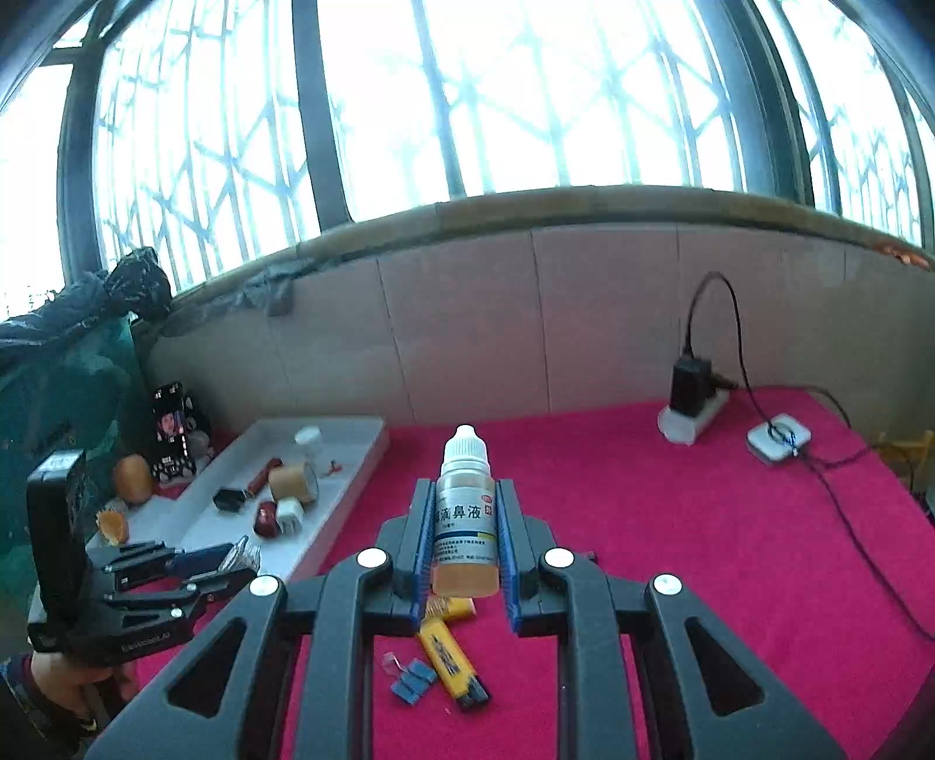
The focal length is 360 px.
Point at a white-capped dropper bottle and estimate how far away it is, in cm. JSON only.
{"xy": [466, 521], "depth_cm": 10.1}
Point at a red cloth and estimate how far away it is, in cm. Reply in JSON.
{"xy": [758, 539], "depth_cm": 22.7}
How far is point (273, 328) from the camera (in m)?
0.484
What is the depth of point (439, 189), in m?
0.567
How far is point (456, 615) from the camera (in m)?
0.243
